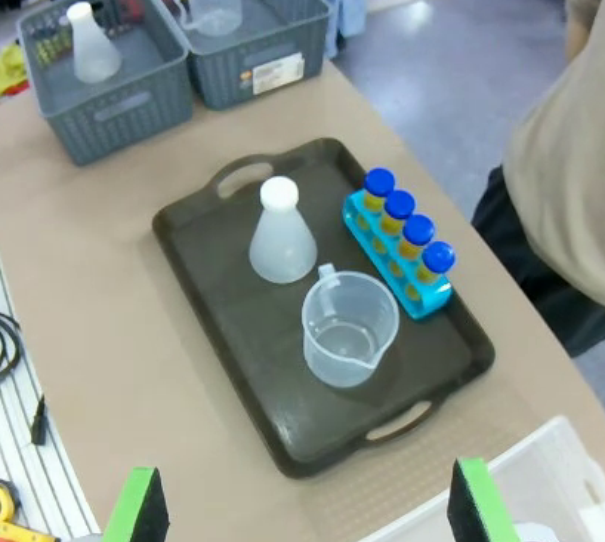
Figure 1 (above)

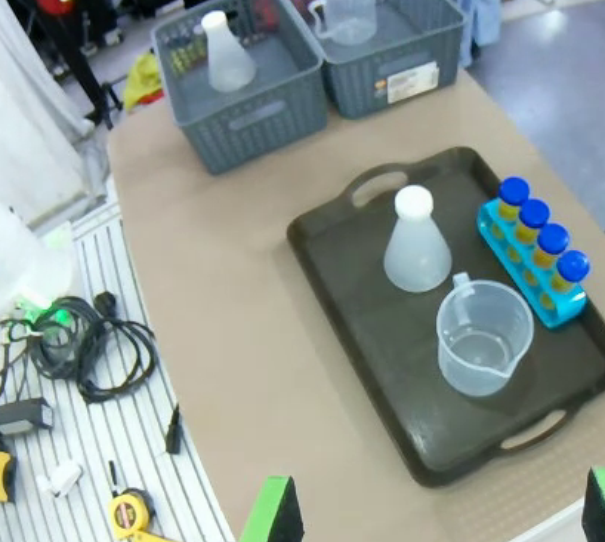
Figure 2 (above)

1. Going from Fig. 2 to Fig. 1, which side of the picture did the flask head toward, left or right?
left
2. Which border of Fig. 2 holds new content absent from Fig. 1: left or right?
left
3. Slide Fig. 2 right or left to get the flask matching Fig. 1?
left
